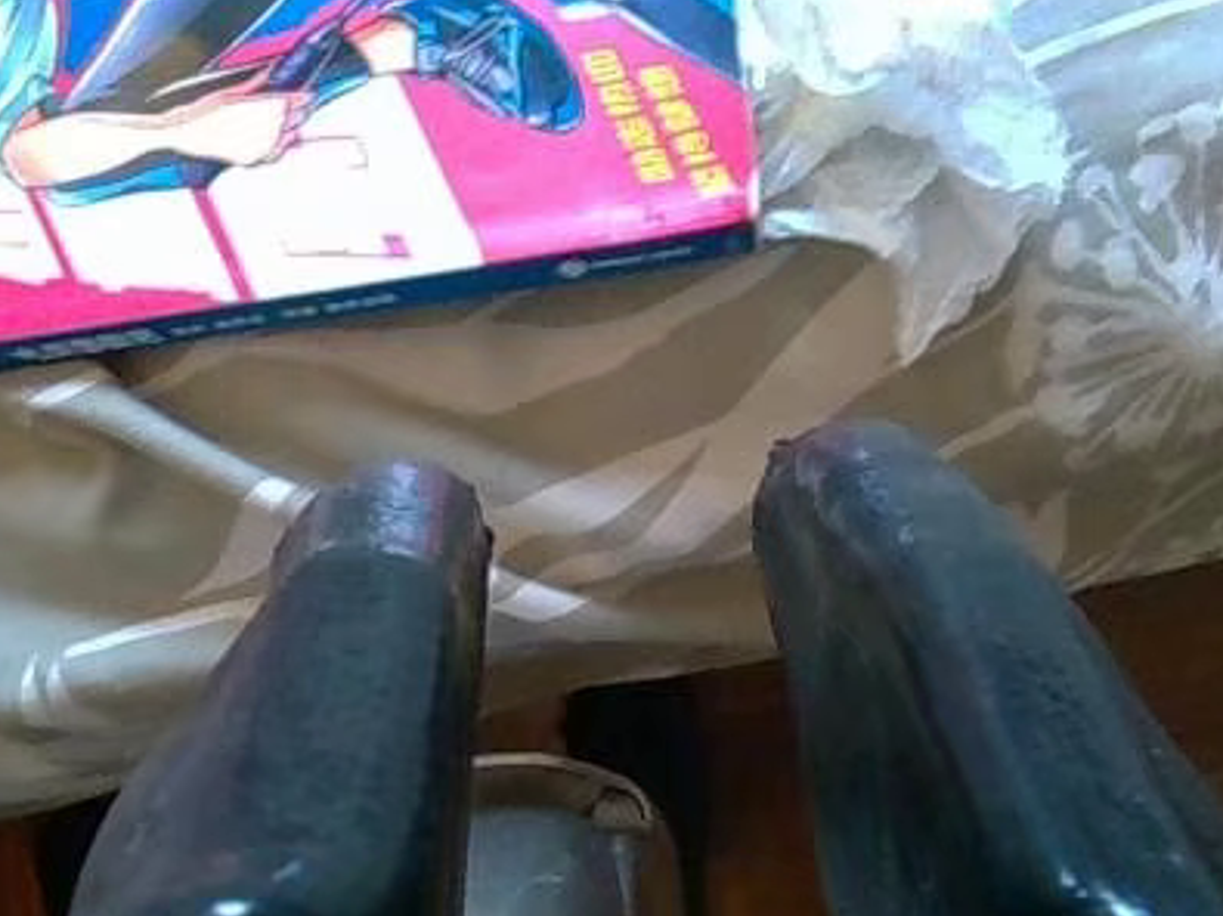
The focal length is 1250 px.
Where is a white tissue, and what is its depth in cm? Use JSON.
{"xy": [914, 143], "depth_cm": 23.6}
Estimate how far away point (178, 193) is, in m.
0.244
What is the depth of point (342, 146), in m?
0.239
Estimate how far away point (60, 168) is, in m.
0.247
